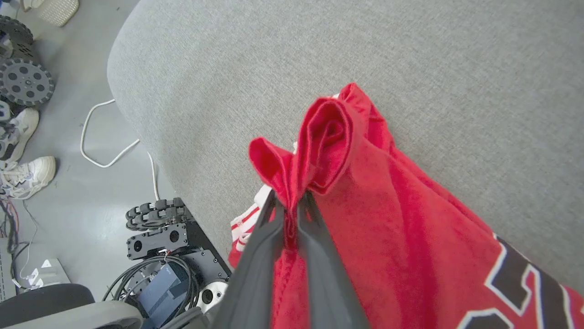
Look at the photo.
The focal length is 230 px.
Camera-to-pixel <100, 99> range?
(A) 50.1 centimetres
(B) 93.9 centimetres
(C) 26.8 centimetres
B
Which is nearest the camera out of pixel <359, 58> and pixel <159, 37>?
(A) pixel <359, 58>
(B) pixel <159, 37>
A
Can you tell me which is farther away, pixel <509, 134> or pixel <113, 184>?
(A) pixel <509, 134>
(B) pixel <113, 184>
B
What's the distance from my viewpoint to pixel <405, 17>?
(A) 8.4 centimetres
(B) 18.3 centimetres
B
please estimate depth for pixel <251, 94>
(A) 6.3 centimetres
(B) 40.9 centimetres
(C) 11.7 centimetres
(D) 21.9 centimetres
D
